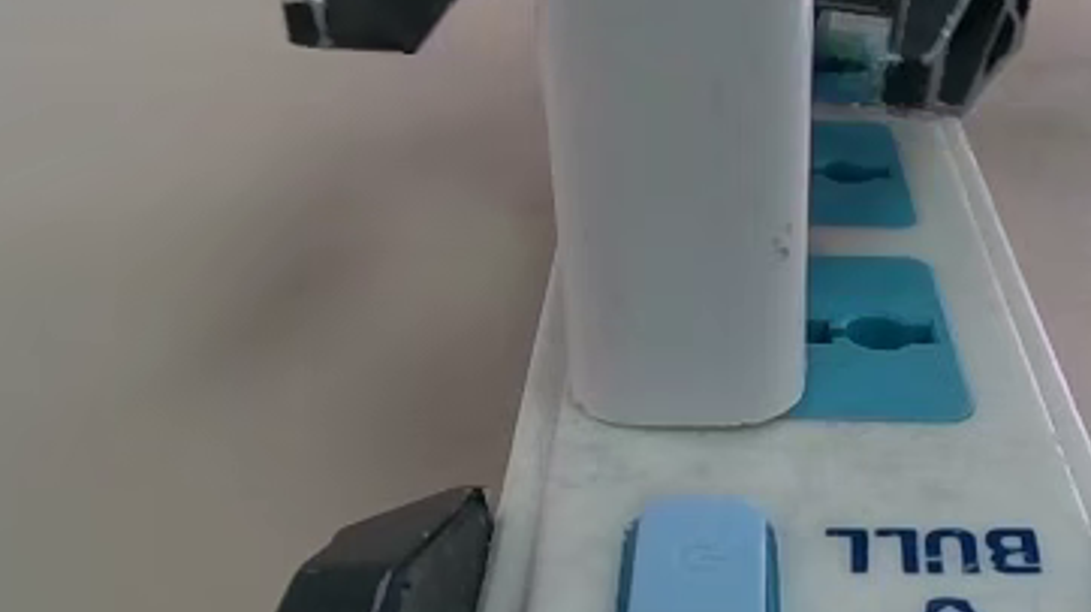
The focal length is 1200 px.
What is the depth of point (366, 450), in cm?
16.3
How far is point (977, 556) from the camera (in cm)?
10.0
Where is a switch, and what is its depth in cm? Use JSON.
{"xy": [697, 607], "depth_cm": 9.0}
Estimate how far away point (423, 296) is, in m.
0.194
